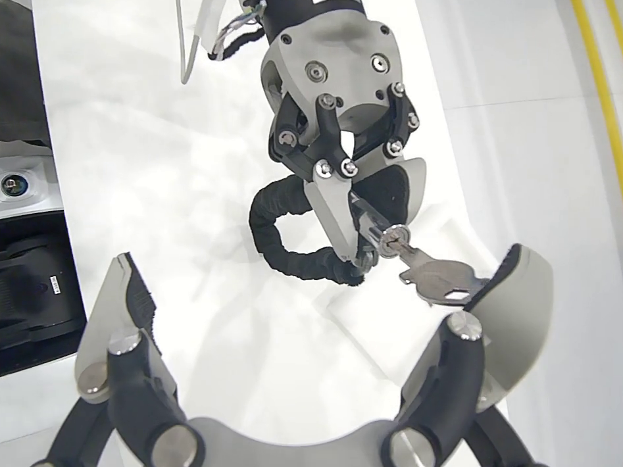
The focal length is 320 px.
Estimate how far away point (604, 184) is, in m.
1.47
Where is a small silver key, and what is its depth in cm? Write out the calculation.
Location: (437, 278)
Edge pixels: (426, 301), (440, 260)
Apparent size = √((440 − 426)² + (301 − 260)²) = 43 px
Real size ≈ 1.8 cm
Depth = focal length × real size ÷ apparent size = 320 × 1.8 ÷ 43 = 13.4 cm
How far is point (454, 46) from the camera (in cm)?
127.2
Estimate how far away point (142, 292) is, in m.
0.10
